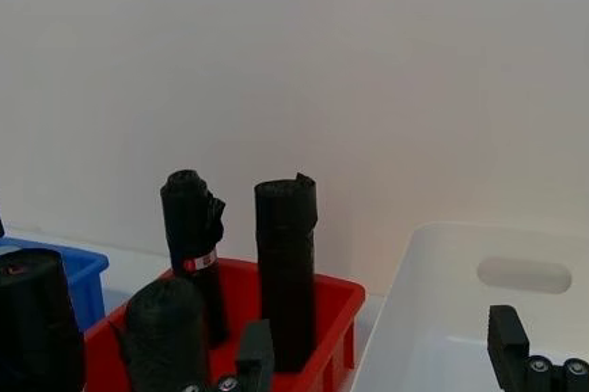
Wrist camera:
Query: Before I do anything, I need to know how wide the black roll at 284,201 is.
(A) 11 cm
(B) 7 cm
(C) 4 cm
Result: C
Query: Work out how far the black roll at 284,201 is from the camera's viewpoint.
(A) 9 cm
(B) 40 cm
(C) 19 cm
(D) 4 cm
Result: B
